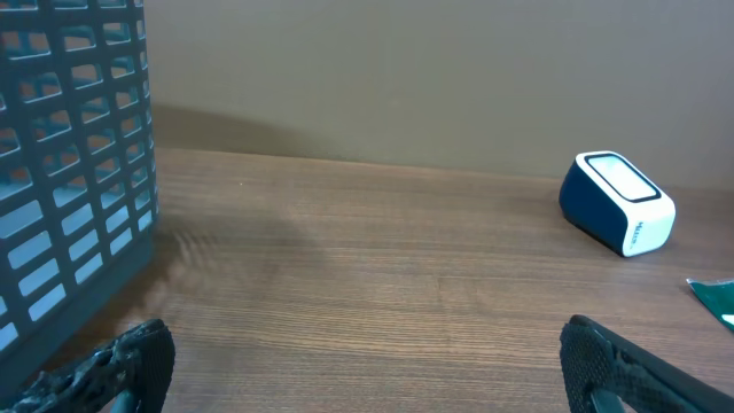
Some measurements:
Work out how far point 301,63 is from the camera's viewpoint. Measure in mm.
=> About 559 millimetres
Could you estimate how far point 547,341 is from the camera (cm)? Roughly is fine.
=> About 32 centimetres
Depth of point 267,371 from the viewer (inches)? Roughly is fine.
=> About 11 inches
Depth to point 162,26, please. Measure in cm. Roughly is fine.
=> About 54 centimetres
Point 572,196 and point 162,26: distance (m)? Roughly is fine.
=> About 0.62 metres
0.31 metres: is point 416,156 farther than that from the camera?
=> Yes
